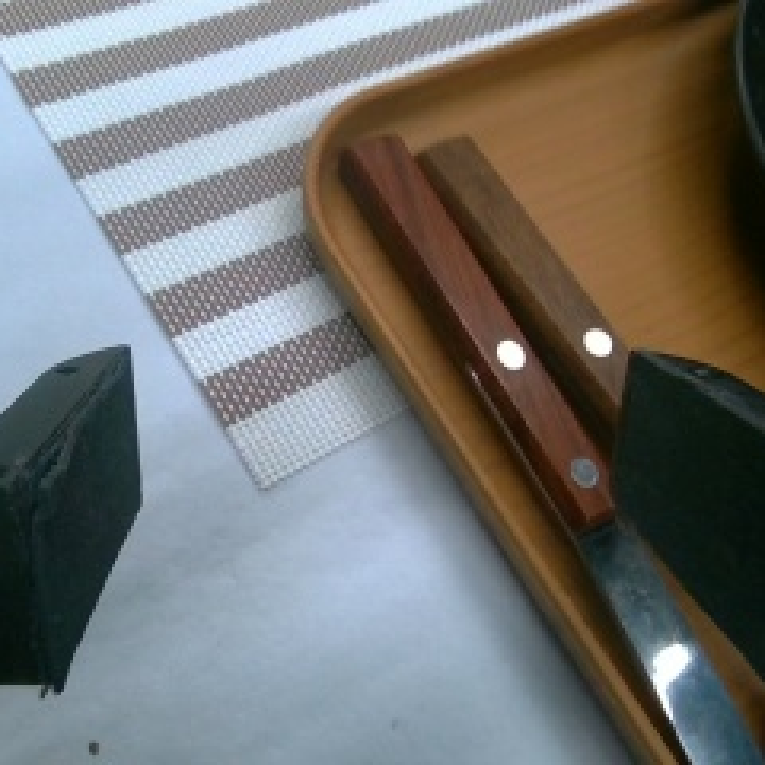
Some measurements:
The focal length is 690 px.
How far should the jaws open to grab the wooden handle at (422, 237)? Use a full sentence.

The real-world width of the wooden handle at (422, 237) is close to 1.4 centimetres.

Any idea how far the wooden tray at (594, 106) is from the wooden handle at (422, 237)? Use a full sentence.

The real-world distance between the wooden tray at (594, 106) and the wooden handle at (422, 237) is approximately 8.1 centimetres.

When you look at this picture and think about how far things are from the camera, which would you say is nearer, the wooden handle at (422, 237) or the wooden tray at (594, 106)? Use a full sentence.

Looking at the wooden handle at (422, 237) and the wooden tray at (594, 106), what sits nearer the lens is the wooden handle.

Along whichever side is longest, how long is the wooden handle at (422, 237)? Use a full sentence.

The real-world length of the wooden handle at (422, 237) comes to approximately 9.7 centimetres.

